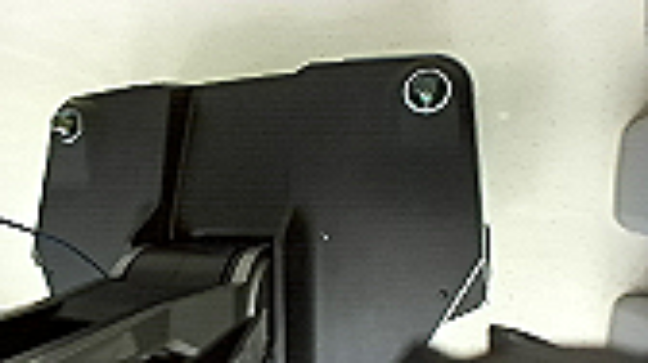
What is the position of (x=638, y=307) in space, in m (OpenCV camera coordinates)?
(0.509, 0.203, 0.560)

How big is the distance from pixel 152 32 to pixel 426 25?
637 millimetres

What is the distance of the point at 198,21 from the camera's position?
813 millimetres

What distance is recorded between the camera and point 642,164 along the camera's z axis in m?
0.538

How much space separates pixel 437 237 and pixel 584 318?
0.421m

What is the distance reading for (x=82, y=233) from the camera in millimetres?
515

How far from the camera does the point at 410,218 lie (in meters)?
0.408

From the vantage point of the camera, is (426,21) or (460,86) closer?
(460,86)

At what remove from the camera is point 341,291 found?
407 mm

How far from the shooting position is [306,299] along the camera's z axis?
406mm

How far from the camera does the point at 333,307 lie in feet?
1.330

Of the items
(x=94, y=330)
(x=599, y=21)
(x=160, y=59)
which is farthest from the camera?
(x=160, y=59)

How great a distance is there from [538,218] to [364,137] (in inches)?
16.12

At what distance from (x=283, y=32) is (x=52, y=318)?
2.198 feet

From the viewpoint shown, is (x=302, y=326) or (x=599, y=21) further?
(x=599, y=21)

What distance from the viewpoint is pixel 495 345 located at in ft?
0.389

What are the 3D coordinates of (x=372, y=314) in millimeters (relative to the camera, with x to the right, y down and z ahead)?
(56, 153, 398)

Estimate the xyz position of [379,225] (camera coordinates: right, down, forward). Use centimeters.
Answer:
(6.7, 5.3, 41.3)

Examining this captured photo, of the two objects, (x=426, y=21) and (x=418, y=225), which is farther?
(x=426, y=21)

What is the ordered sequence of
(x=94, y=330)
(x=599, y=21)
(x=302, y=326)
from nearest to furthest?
(x=94, y=330) → (x=302, y=326) → (x=599, y=21)

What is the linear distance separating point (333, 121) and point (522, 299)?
48.9cm

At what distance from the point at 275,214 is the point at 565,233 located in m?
0.518

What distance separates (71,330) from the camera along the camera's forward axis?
0.270 m
